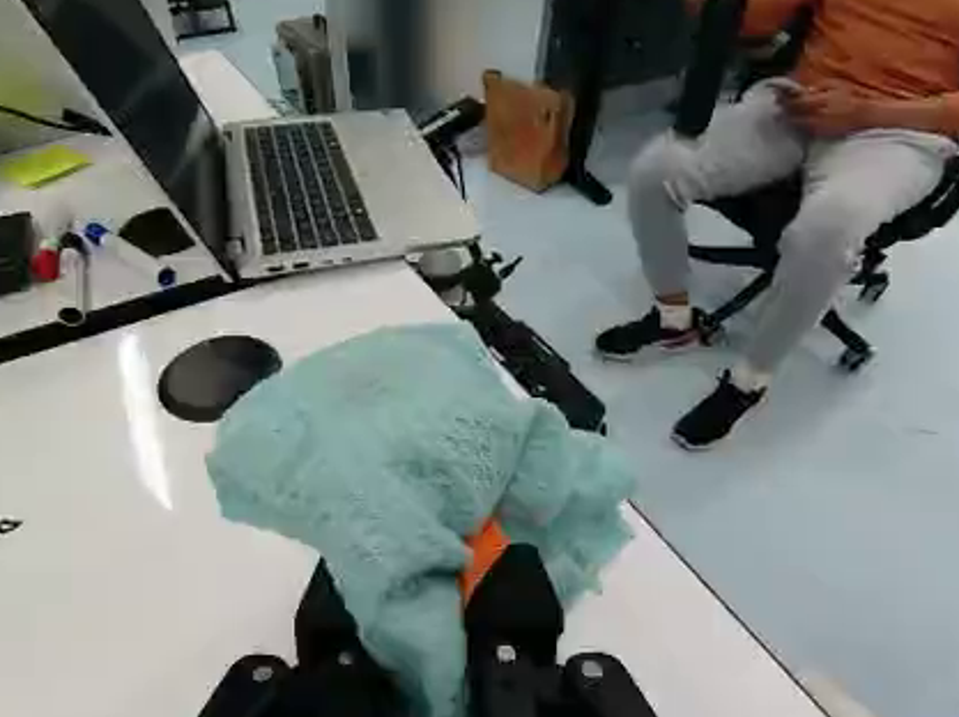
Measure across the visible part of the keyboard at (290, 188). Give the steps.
Actual size ≈ 9.6 cm
Opposite edges: (257, 193), (352, 179)
Size in pixels = √((352 − 257)² + (193 − 179)²) = 96 px
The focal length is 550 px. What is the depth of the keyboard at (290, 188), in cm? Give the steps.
Depth = focal length × actual size / size in pixels = 550 × 9.6 / 96 = 55.0 cm
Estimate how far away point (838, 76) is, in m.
1.172
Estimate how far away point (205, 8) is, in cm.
357.6
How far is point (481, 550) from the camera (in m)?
0.127
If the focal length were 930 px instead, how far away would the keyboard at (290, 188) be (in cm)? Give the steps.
Depth = focal length × actual size / size in pixels = 930 × 9.6 / 96 = 93.0 cm
